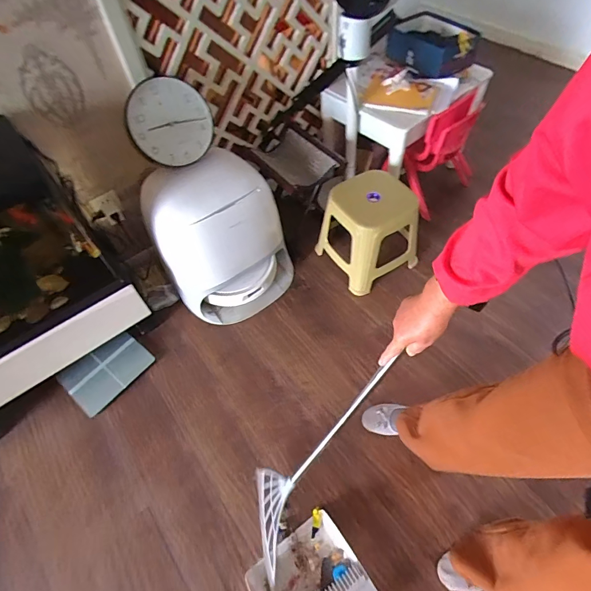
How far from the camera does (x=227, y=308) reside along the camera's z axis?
130.9 centimetres

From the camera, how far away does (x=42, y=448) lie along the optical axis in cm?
117.5

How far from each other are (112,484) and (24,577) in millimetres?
263

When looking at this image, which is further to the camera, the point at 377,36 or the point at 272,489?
the point at 377,36

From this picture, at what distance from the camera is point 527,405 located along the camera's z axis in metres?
0.55

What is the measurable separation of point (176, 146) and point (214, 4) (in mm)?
379

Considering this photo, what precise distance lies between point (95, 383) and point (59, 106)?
31.96 inches

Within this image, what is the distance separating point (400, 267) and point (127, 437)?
1.04 m

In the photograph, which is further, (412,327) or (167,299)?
(167,299)

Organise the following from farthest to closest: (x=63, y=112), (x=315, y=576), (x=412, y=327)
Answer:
(x=63, y=112)
(x=315, y=576)
(x=412, y=327)

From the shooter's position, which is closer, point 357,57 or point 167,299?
point 357,57

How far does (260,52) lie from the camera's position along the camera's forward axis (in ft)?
3.75

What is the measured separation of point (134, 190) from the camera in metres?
1.22

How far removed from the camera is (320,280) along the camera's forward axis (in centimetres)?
137.8

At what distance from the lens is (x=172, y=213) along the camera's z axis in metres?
0.99

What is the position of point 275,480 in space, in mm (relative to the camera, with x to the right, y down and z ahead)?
(-51, 459, 935)

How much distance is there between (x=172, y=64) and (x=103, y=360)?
938 mm

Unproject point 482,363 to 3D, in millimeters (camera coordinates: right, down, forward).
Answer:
(580, 210, 1167)

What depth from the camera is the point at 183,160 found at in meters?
1.08

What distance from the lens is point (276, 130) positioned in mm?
1323

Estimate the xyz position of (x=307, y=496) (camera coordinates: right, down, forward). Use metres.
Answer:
(0.033, 0.533, 0.999)

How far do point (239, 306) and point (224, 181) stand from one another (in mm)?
430

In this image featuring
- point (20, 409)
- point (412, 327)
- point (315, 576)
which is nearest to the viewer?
point (412, 327)
